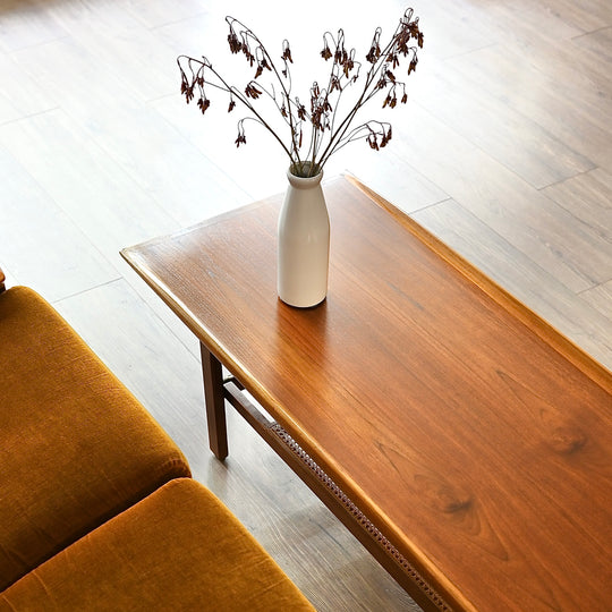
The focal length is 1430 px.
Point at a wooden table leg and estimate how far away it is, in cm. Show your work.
Position in the image: (214, 402)
Edge pixels: (201, 342), (221, 460)
Apparent size = sqrt((221 - 201)^2 + (460 - 342)^2) = 120 px
Real size ≈ 24.9 cm
Depth = focal length * real size / apparent size = 1430 * 24.9 / 120 = 296.7 cm
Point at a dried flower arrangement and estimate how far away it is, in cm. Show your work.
Position in the image: (320, 98)
Edge pixels: (186, 98), (404, 86)
Apparent size = sqrt((404 - 186)^2 + (98 - 86)^2) = 218 px
Real size ≈ 42.0 cm
Depth = focal length * real size / apparent size = 1430 * 42.0 / 218 = 275.5 cm
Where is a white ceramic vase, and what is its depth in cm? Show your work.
Position in the image: (303, 243)
Edge pixels: (302, 307), (305, 178)
Apparent size = sqrt((305 - 302)^2 + (307 - 178)^2) = 129 px
Real size ≈ 23.8 cm
Depth = focal length * real size / apparent size = 1430 * 23.8 / 129 = 263.8 cm
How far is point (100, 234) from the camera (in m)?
3.681
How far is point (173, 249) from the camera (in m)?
2.845
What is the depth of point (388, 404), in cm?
256.2
